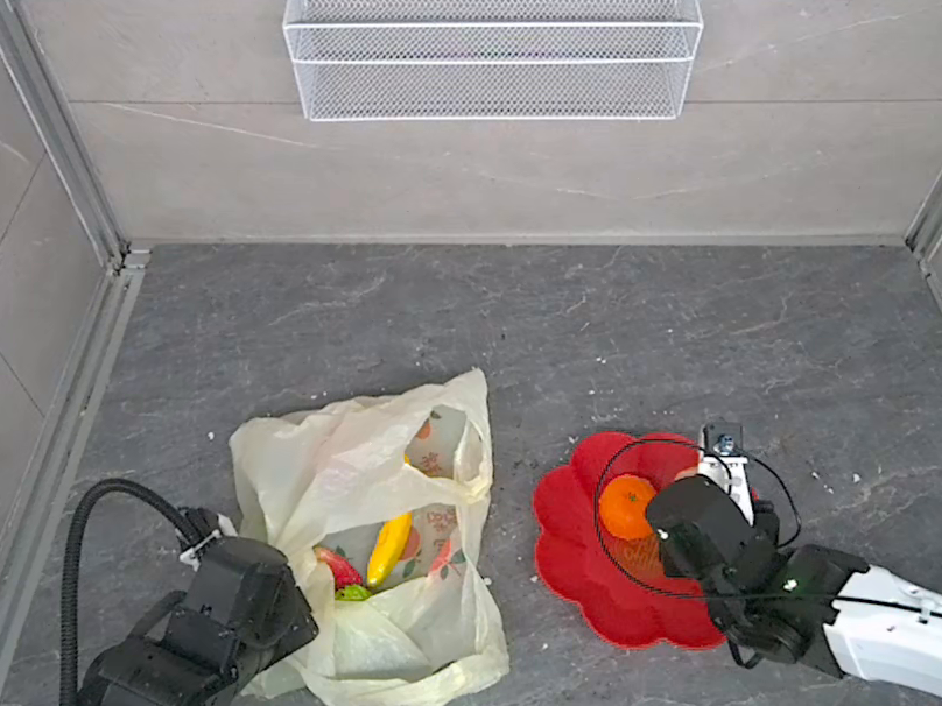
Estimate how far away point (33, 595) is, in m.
0.911
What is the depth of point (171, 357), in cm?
110.8
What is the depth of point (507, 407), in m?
1.052
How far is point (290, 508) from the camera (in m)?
0.818
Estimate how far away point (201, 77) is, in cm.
105.4
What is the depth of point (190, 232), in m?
1.246
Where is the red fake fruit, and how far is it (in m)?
(344, 574), 0.892 m
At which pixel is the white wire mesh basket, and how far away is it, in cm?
(358, 54), 95.2 cm
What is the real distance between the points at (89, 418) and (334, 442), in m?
0.395
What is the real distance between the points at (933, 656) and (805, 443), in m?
0.514
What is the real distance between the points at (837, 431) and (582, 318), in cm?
34.7
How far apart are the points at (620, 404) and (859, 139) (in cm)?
48.2
